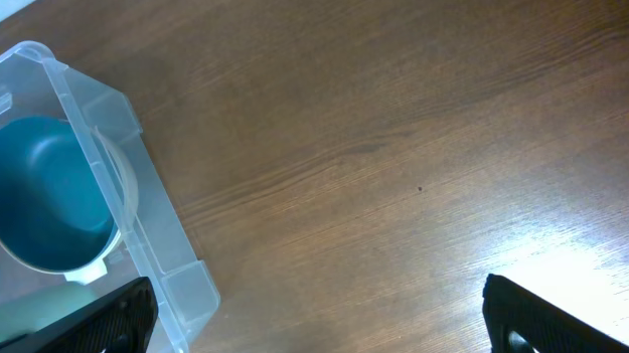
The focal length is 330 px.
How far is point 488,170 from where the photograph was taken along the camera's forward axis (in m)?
0.408

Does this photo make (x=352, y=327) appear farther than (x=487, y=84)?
Yes

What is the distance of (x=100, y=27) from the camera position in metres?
0.480

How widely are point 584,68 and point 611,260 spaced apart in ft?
0.762

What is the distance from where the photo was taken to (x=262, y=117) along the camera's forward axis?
1.466ft

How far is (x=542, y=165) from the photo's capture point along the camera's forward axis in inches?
15.69

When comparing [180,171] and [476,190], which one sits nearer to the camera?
[476,190]

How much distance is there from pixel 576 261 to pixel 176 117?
0.553 meters

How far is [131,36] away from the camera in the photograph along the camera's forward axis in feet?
1.551

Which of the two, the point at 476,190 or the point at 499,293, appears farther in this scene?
the point at 476,190

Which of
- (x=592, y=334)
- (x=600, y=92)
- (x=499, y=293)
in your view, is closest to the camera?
(x=592, y=334)

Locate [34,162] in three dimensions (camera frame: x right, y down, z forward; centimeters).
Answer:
(-39.1, -2.0, 44.9)

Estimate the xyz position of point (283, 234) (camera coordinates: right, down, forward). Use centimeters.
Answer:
(-4.3, 8.0, 44.6)

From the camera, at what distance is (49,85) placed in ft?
1.251

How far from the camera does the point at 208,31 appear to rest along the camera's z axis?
45.6 centimetres

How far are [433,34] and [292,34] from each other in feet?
0.601

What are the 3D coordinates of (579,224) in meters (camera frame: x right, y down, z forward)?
(0.320, 0.058, 0.394)

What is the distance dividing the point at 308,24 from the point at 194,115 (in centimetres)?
20.1

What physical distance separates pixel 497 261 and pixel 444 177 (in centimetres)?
12.4

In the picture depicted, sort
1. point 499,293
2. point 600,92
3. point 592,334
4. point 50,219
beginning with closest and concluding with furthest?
point 592,334, point 499,293, point 600,92, point 50,219

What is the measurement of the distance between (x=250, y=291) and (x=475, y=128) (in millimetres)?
368

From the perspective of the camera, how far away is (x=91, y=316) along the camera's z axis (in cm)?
7.3

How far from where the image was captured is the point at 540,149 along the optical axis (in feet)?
1.308
